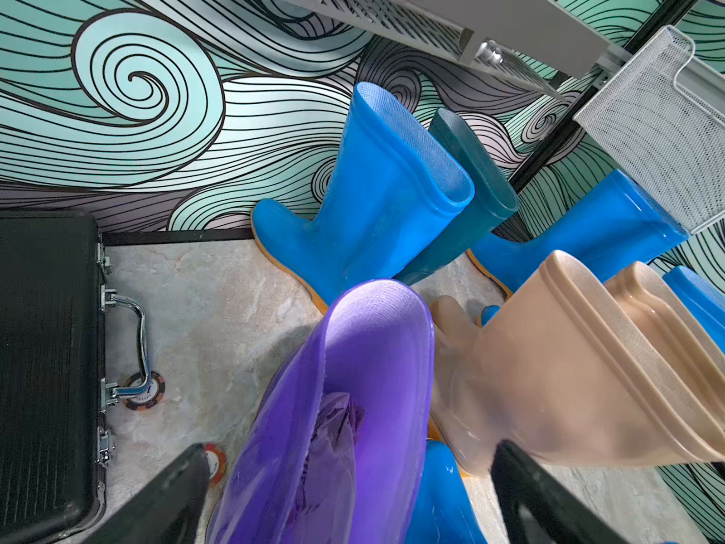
What side-to-side motion aligns the claw with the flat black case at <7, 367>? Answer: left by 0.284 metres
how far is the flat black case at <7, 367> in front of gripper along the direction its pointing Answer: approximately 0.131 metres
